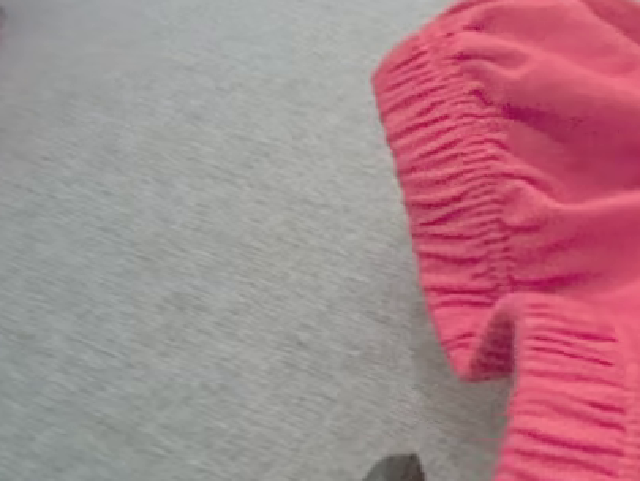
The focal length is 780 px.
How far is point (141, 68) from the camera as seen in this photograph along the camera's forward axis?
0.313 m

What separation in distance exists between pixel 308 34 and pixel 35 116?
0.096 meters

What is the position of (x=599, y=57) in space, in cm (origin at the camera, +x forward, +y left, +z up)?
(16.4, -5.7, 3.9)

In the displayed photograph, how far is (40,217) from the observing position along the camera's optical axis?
0.247 meters

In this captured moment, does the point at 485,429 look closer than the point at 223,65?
Yes

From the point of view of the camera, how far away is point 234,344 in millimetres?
189

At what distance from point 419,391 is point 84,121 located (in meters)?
0.166

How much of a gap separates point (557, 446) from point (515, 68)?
89 millimetres

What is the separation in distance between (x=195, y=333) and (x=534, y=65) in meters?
0.097

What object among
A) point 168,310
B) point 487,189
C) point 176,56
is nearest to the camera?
point 487,189

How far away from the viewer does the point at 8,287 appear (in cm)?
22.5

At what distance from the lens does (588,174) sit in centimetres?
15.2

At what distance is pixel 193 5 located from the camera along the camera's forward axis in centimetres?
36.3

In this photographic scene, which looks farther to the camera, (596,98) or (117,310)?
(117,310)

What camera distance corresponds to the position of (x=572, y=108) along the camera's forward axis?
153 mm

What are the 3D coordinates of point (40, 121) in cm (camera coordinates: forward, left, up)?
(29.3, 8.3, 3.4)

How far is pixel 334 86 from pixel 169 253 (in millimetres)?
91

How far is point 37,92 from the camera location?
12.25 inches

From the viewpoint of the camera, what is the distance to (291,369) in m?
0.179

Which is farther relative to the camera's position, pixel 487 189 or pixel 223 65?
pixel 223 65

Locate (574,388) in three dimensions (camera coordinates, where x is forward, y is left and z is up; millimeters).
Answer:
(100, -33, -19)

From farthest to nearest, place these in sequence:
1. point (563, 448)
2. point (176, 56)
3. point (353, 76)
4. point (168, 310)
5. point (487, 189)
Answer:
point (176, 56) → point (353, 76) → point (168, 310) → point (487, 189) → point (563, 448)

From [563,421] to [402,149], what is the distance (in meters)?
0.078
